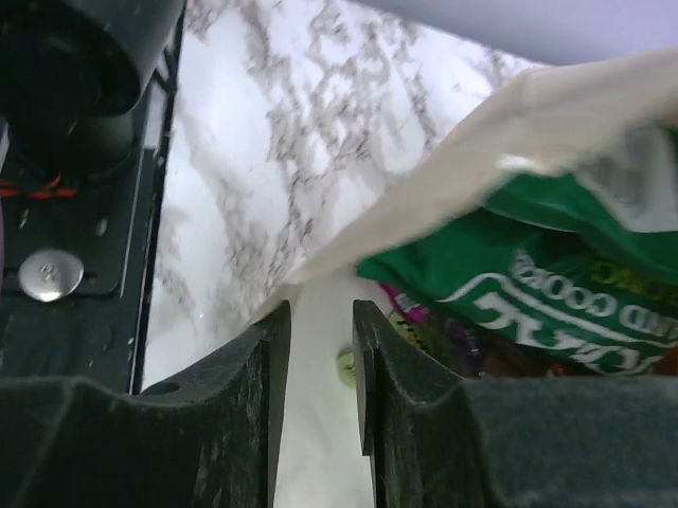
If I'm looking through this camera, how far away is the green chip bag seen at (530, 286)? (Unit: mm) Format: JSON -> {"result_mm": 217}
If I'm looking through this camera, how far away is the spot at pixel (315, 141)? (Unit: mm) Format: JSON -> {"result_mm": 341}
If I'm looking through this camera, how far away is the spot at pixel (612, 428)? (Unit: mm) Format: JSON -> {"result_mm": 32}
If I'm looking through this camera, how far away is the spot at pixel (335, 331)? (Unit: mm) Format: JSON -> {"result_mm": 281}
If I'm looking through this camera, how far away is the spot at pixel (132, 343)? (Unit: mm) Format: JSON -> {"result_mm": 233}
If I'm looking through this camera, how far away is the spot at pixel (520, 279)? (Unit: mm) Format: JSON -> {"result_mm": 216}
